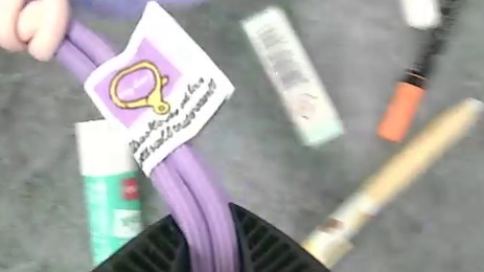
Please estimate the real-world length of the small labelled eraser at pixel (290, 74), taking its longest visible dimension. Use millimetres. 60
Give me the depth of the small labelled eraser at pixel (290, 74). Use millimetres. 191
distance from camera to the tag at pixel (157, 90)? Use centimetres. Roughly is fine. 11
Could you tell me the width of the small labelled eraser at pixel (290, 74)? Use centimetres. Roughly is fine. 2
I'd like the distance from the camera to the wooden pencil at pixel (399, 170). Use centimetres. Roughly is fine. 21
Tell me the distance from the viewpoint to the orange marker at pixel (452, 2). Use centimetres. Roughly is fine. 22
